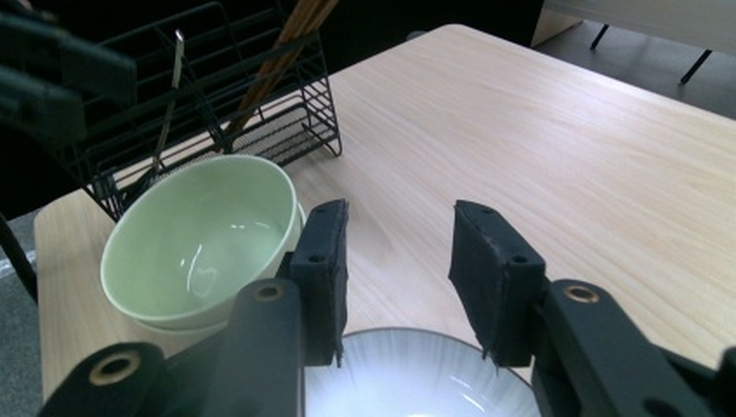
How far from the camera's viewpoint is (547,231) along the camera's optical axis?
29.6 cm

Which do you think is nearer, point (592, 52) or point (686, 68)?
point (686, 68)

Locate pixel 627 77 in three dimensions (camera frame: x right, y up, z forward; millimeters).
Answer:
(1086, 540, 1559)

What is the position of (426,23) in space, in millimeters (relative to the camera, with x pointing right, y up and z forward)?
(187, 581, 1189)

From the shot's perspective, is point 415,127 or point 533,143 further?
point 415,127

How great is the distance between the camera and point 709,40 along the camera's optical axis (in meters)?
1.18

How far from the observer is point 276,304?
0.06m

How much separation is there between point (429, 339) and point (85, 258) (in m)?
0.32

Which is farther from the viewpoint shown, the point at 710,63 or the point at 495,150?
the point at 710,63

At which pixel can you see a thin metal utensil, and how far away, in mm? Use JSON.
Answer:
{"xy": [177, 63], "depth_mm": 238}

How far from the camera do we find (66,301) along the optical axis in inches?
12.12

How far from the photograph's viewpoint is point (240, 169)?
0.27 metres

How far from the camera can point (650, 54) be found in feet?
5.42

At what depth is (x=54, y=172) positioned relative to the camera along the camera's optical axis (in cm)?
116.7

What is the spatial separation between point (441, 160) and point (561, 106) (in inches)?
6.10

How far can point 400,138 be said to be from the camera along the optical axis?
401 millimetres

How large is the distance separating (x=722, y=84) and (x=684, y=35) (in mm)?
403

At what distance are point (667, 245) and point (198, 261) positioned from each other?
1.137ft
